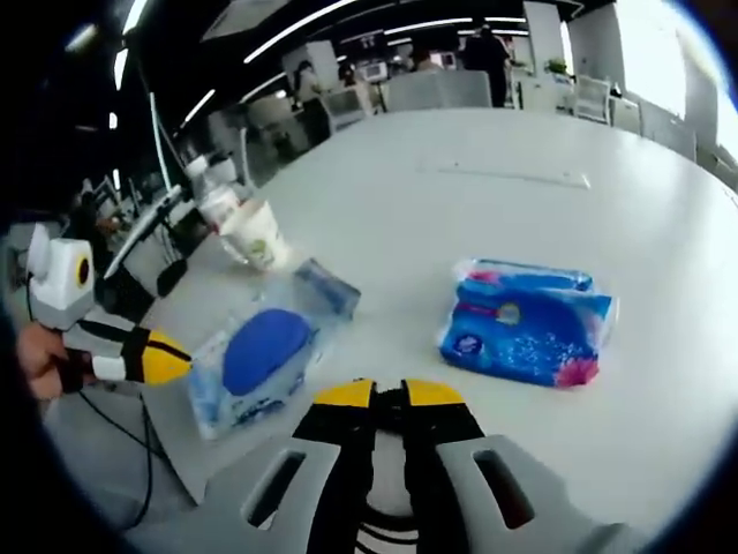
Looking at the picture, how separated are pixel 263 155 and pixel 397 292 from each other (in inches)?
180.89

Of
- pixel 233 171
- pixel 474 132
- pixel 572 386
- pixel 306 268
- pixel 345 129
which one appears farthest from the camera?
pixel 233 171

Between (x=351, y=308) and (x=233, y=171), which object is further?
(x=233, y=171)

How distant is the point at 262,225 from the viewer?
26.7 centimetres

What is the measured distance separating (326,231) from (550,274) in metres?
0.281

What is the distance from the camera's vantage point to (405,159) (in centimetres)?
45.0

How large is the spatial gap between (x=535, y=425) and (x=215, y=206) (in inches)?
15.94

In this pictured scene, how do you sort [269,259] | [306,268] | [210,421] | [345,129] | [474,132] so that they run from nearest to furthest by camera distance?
[210,421] < [306,268] < [269,259] < [474,132] < [345,129]

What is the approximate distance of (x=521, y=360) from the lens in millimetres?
146

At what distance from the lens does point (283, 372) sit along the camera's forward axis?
0.194 m

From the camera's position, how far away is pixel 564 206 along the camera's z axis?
0.818 ft

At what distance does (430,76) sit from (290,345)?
1078mm

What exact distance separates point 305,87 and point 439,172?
3.430 m

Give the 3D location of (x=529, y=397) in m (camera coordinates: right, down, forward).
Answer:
(0.105, 0.089, 0.131)

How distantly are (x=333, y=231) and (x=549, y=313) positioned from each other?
27.6 cm

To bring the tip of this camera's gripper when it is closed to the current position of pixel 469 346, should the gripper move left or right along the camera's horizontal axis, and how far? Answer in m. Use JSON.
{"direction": "right", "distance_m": 0.054}

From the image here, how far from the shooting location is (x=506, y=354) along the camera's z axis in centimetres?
15.2

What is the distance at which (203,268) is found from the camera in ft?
1.248

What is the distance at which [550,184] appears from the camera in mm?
288

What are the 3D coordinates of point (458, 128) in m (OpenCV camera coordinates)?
(0.204, -0.370, 0.541)

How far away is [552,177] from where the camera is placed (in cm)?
29.9

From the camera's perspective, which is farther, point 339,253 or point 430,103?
point 430,103

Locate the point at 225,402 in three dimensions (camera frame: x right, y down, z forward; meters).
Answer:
(-0.149, 0.127, 0.176)

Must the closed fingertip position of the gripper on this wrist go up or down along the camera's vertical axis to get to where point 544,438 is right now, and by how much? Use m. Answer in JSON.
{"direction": "down", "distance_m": 0.057}

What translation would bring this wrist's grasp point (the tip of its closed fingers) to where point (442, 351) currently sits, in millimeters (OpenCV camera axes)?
(34, 4, 41)

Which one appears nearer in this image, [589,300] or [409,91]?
[589,300]

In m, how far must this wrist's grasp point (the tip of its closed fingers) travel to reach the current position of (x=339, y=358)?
0.083
